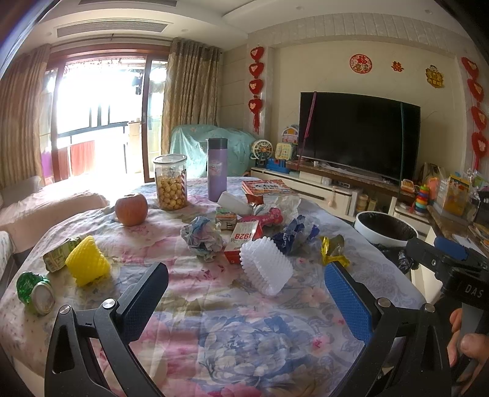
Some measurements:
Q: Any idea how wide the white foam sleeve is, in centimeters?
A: My estimate is 8.5 centimeters.
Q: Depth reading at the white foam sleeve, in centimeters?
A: 25.5 centimeters or so.
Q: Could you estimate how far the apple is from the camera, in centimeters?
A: The apple sits about 39.9 centimeters away.
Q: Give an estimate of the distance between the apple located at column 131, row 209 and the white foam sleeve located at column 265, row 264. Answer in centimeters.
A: 35.1 centimeters
